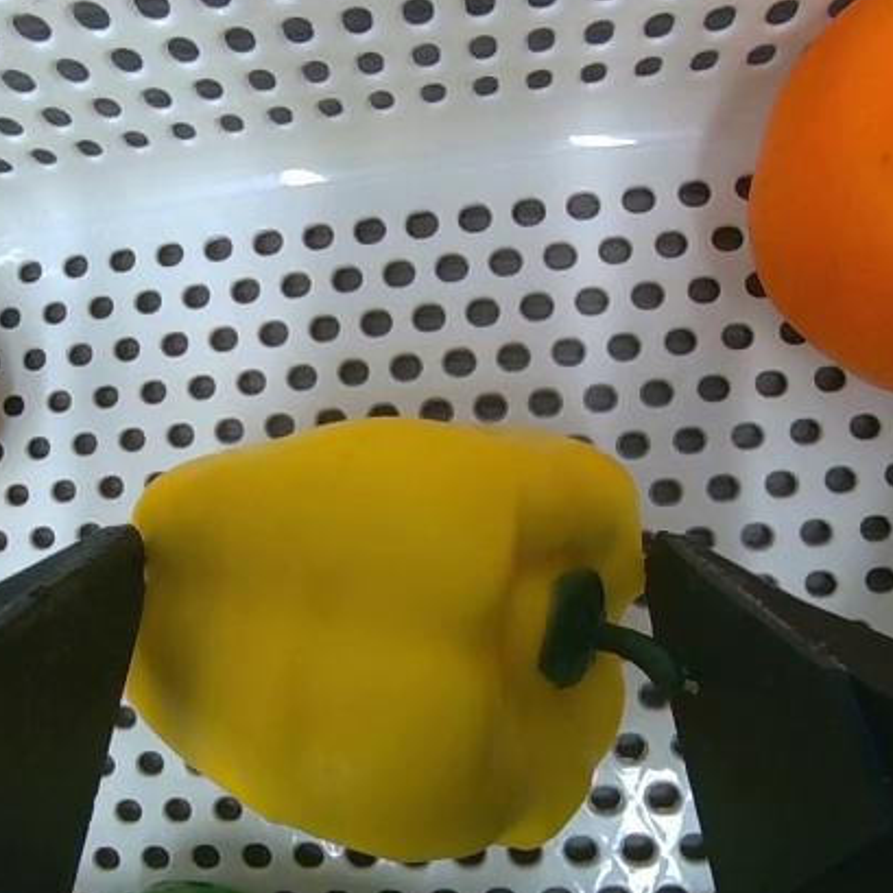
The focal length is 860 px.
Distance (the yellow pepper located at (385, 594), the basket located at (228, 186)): 0.118 m
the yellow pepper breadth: 0.084 m
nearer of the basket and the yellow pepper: the yellow pepper
